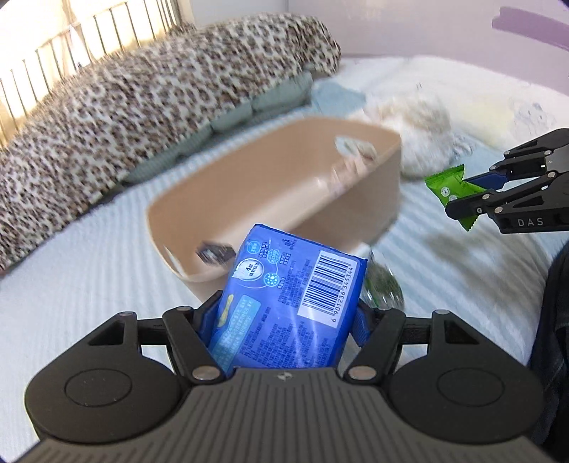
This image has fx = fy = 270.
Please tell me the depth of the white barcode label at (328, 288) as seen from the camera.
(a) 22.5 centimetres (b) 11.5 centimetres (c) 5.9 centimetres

b

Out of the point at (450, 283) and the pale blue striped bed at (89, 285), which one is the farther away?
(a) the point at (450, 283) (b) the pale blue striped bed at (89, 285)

b

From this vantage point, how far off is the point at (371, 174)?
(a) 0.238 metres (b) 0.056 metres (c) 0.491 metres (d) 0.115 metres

a

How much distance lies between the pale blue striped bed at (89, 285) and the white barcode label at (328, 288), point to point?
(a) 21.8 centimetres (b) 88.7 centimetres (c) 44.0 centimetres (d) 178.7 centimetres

c

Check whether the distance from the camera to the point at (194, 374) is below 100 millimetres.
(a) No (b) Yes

b

